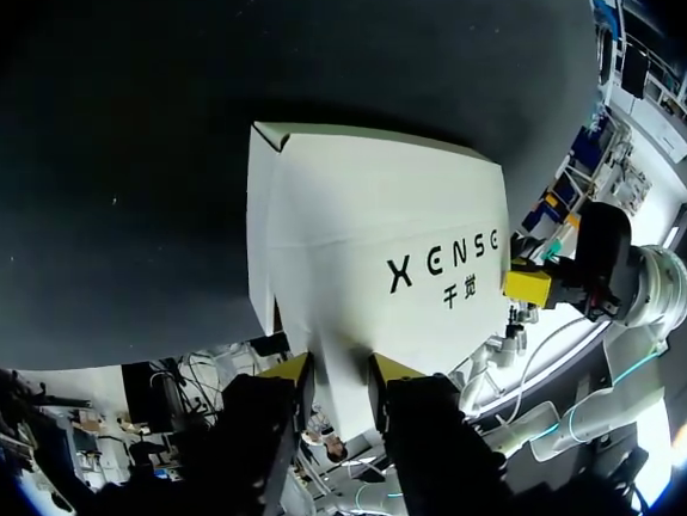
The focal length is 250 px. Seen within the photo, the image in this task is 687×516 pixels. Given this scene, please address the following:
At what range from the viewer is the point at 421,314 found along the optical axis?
0.128 meters

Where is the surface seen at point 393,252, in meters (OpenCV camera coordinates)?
(0.022, -0.002, 0.111)

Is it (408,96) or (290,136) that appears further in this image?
(408,96)

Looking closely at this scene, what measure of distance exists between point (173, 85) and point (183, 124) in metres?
0.021

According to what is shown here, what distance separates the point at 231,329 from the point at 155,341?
0.255ft

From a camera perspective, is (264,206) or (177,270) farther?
(177,270)

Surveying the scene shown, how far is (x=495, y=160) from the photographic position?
24.8cm

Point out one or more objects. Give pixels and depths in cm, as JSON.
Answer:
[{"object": "printed lid", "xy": [365, 221], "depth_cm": 10.1}]

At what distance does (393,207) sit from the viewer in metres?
0.107

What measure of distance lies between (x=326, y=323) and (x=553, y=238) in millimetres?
4508

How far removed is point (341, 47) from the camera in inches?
3.71

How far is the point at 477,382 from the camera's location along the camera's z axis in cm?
118.3

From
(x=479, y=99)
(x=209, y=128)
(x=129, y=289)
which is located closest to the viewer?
(x=209, y=128)

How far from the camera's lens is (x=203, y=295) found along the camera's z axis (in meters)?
0.171

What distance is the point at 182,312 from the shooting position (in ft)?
0.555

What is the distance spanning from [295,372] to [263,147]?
0.092 m

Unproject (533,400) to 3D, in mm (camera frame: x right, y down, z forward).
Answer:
(3565, 2648, 3140)

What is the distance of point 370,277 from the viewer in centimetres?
10.6
